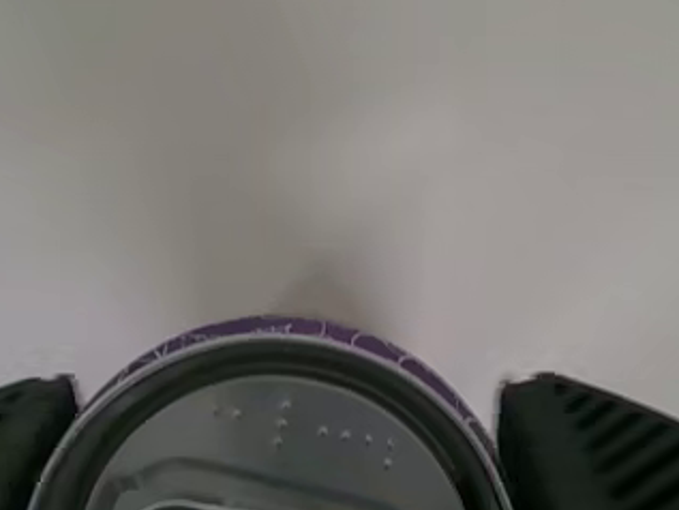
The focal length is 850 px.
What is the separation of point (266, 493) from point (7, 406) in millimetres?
39

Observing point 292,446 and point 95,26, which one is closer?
point 292,446

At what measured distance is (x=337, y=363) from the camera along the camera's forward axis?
0.294ft

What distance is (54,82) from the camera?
24.3 centimetres

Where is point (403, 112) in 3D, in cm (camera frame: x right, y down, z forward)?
(1.8, -4.0, 24.3)

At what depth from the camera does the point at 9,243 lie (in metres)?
0.24

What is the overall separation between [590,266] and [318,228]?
78 millimetres

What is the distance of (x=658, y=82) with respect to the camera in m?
0.24

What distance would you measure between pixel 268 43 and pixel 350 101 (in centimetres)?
2.8

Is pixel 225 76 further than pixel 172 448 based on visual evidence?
Yes

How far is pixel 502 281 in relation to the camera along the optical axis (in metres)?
0.24

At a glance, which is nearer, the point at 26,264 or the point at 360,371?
the point at 360,371

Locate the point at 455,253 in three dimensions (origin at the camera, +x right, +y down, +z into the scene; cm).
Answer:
(3.3, 0.0, 24.0)

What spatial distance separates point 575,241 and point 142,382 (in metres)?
0.18

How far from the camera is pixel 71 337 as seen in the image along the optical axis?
0.783 ft

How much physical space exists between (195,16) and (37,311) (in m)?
0.09

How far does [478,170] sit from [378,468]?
16.5 centimetres

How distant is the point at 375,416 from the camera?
0.291 feet

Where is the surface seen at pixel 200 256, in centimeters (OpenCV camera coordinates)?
(-3.9, 0.1, 24.0)

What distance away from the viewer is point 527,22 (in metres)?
0.24

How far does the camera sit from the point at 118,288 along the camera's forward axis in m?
0.24
